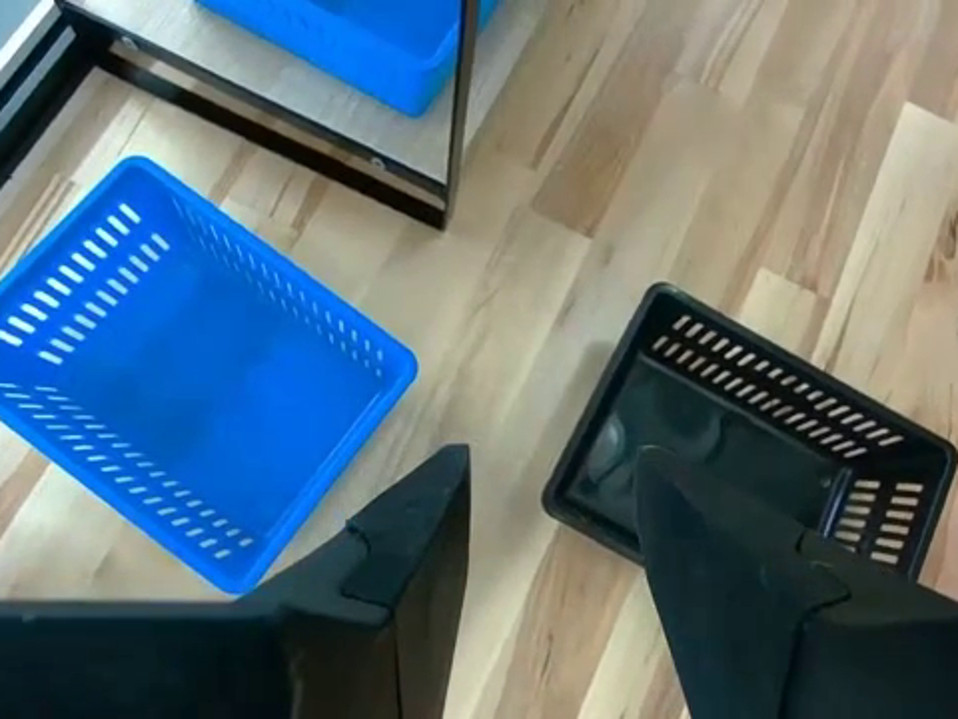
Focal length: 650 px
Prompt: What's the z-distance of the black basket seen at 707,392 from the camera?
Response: 33.4cm

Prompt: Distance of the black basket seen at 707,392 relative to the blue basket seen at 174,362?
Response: 26.4cm

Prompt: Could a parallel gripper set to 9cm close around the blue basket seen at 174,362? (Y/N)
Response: N

